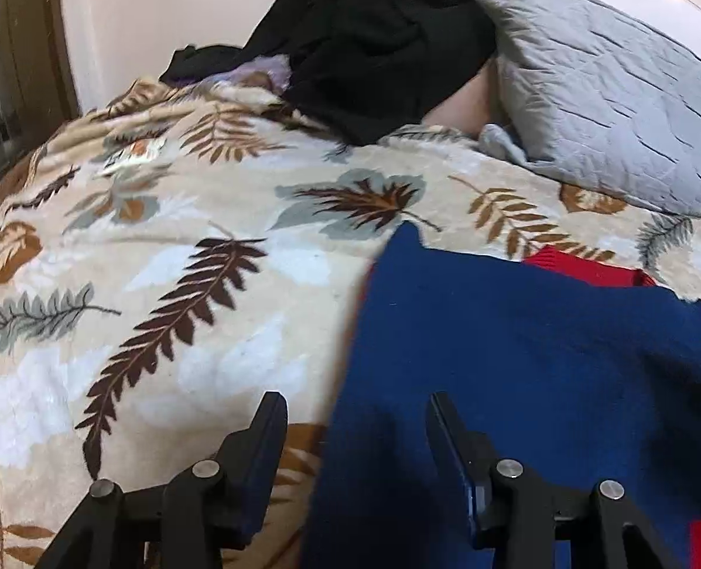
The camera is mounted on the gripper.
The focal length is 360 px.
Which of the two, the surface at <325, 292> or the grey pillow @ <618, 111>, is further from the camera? the grey pillow @ <618, 111>
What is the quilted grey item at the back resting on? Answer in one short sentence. It is resting on the leaf-print blanket.
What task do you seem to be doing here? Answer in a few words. Handling or folding clothes
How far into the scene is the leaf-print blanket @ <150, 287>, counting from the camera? 24.2 centimeters
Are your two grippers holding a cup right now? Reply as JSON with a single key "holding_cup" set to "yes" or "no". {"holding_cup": "no"}
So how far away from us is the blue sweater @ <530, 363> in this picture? 18.2 centimeters
